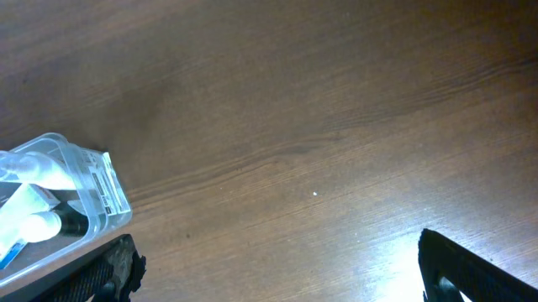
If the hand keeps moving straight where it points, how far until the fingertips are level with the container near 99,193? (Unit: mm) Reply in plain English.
208mm.
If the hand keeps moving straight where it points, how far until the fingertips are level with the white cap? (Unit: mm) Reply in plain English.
151mm.
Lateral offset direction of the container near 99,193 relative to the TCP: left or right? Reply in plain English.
From what I can see, left.
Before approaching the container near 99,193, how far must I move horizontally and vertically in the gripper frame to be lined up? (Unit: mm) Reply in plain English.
The gripper should go 207mm left and 116mm down.
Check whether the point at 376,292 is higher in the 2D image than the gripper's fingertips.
No.
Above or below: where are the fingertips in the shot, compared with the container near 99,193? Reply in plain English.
In the shot, the fingertips are below the container near 99,193.
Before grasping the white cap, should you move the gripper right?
no
